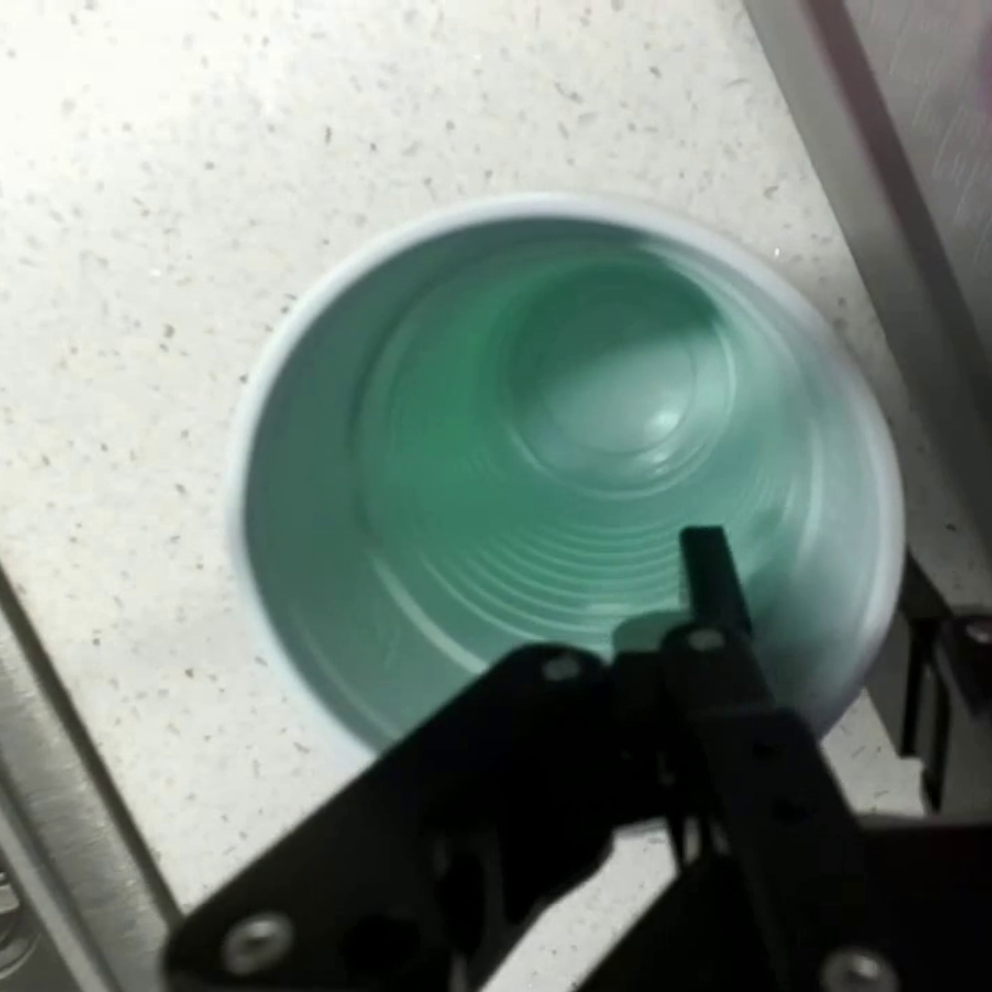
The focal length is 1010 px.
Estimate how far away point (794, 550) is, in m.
0.174
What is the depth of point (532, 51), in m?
0.225
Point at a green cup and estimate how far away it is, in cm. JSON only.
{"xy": [553, 383], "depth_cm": 22.7}
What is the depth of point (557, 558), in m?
0.210
